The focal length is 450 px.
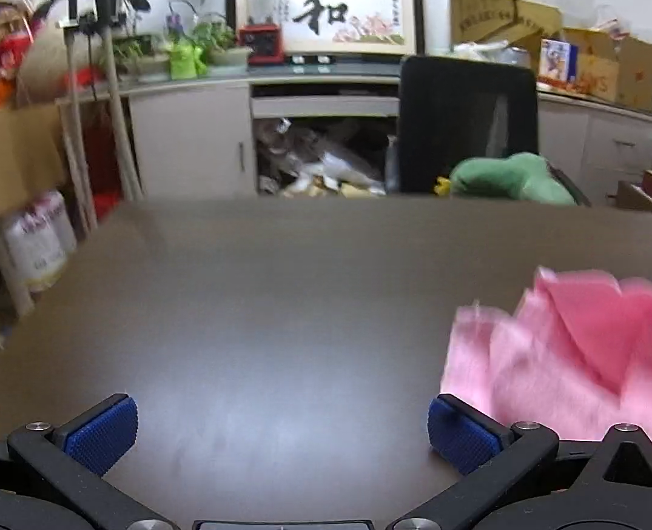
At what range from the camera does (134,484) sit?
20.8 centimetres

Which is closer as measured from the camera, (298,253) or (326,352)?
(326,352)

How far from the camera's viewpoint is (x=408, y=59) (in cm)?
123.0

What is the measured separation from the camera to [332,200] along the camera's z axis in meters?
0.56

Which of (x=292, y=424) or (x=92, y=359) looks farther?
(x=92, y=359)

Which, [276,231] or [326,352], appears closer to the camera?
[326,352]

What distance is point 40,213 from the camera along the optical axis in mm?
1316

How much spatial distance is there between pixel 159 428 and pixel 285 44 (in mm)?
1882

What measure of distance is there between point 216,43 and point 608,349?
1575 mm

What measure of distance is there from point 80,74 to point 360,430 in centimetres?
167.2

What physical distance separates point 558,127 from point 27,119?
1889mm

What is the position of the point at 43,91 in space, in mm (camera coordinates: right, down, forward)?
(-1076, -699, 1418)

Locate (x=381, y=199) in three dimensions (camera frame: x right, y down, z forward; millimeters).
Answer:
(70, -82, 568)

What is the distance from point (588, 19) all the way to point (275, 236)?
7.498ft

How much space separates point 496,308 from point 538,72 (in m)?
1.92

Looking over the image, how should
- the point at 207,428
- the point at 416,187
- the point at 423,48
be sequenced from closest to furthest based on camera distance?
the point at 207,428 < the point at 416,187 < the point at 423,48

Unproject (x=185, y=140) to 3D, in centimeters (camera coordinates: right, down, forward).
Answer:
(-46.5, -42.6, 144.0)

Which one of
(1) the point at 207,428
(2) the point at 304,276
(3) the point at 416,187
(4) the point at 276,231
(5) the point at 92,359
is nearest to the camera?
(1) the point at 207,428

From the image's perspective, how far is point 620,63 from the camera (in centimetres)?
141.9

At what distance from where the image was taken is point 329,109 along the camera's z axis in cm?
146.2

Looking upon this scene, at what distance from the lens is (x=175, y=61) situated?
1.37 metres

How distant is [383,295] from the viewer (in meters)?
0.38

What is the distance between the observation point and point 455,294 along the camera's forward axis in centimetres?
38.0
